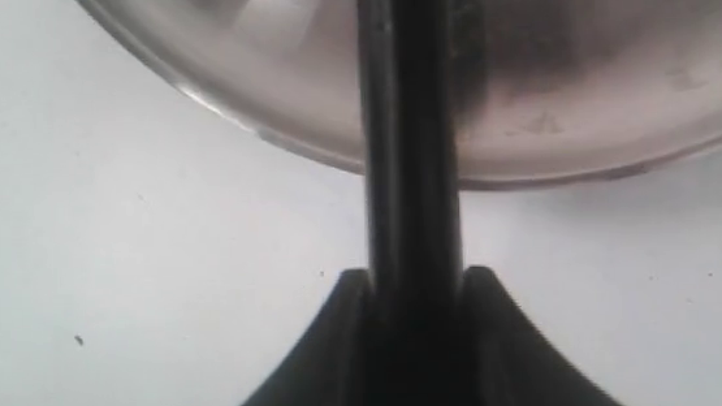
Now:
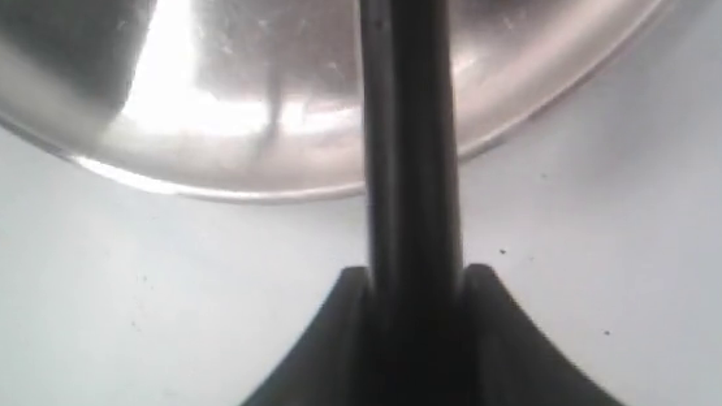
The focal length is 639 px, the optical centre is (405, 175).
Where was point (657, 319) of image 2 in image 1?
out of view
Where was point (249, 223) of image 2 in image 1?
hidden
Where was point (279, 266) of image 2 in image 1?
hidden
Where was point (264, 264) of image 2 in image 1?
hidden
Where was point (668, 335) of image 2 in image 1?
out of view
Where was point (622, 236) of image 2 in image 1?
out of view
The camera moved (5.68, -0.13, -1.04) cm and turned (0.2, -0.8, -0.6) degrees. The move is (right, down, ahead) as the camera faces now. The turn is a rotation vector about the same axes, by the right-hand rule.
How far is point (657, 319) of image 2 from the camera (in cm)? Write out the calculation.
Match in image 1: out of view, so can't triangulate
Estimated depth ≈ 18.4 cm
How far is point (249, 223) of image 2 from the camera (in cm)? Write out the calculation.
Match in image 1: hidden, so can't triangulate
Estimated depth ≈ 20.2 cm
